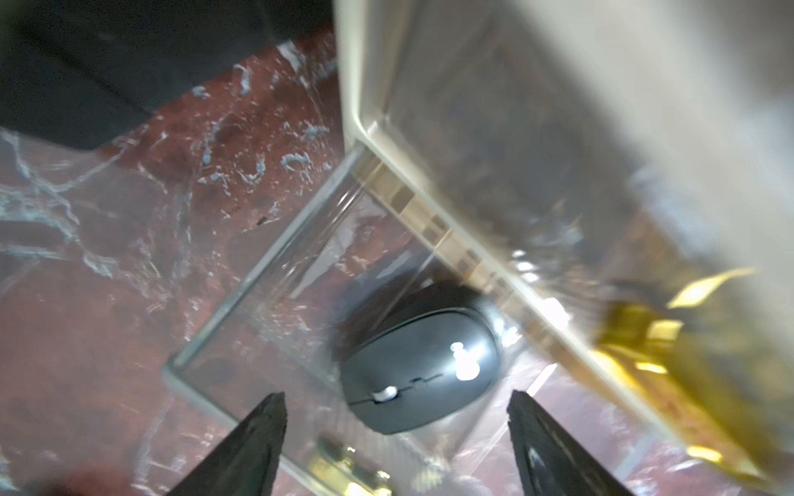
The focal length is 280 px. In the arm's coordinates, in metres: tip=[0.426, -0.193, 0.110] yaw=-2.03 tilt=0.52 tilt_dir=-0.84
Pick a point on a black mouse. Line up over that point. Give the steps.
Black mouse: pixel (428, 364)
Spot straight below the gripper: (376, 351)
Gap right in the picture: about 0.026 m
Gap up in the picture: about -0.006 m
Picture right, in the arm's axes = (cos(yaw), sin(yaw)) = (cos(-2.03), sin(-2.03)) = (-0.443, -0.896)
Picture up, in the arm's axes = (-sin(yaw), cos(yaw)) = (0.896, -0.443)
Move = gap right * picture right + gap up * picture up = 0.026 * (-0.443, -0.896) + (-0.006) * (0.896, -0.443) = (-0.017, -0.021) m
New position = tip + move = (0.426, -0.193) + (-0.017, -0.021) = (0.409, -0.214) m
Distance to move = sqrt((-0.017)^2 + (-0.021)^2) = 0.027 m
Already lined up (within 0.02 m)? 0.027 >= 0.02, so no
